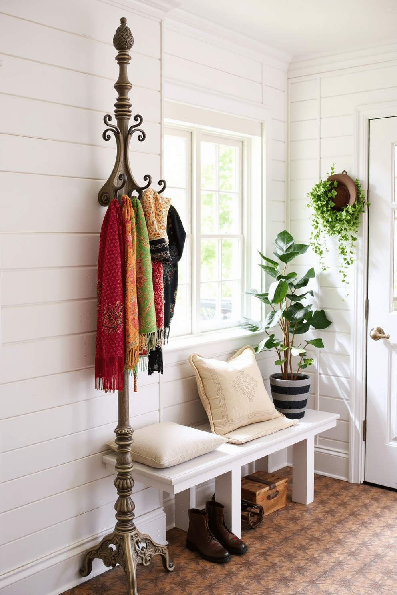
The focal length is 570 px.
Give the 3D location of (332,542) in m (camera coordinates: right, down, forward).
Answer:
(0.69, 1.25, 2.94)

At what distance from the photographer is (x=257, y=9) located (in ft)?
9.93

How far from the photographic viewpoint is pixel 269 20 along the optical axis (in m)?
3.20

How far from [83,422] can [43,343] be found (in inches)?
16.9

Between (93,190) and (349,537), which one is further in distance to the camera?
(349,537)

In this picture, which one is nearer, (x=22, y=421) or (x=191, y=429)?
(x=22, y=421)

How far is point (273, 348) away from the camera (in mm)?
4043

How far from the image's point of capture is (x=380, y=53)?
3.51 m

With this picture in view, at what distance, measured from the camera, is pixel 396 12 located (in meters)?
3.02

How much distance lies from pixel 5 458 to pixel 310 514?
6.02 ft

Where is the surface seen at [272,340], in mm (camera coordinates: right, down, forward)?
(458, 263, 3543)

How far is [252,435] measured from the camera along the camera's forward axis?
302cm

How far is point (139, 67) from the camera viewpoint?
8.89 ft

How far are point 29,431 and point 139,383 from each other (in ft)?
2.08

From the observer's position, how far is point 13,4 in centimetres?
220

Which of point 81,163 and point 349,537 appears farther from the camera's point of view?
point 349,537

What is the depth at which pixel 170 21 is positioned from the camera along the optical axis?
119 inches

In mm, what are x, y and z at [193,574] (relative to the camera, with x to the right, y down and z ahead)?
(-21, 1271, 2633)

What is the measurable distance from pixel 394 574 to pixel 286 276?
1718 millimetres

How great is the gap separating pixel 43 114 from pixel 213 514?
2017mm

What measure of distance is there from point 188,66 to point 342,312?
5.89 ft
